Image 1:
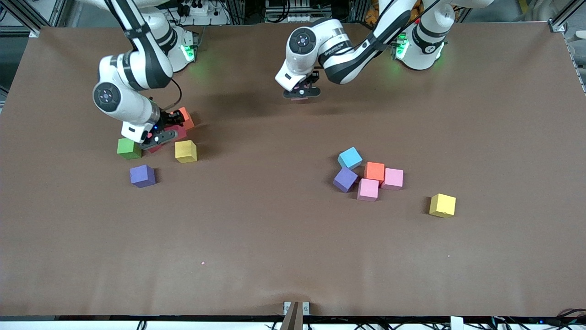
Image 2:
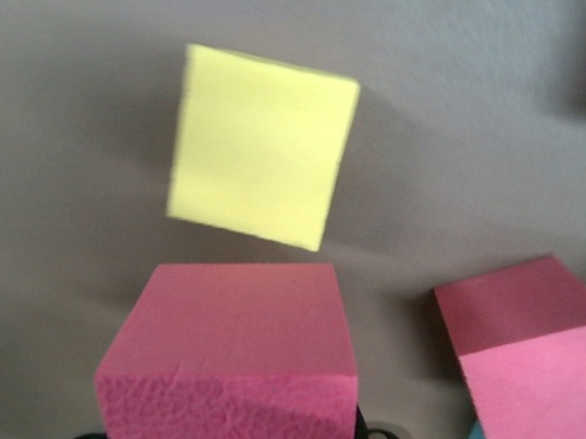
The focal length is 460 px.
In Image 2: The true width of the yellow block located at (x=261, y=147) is 6.0 cm.
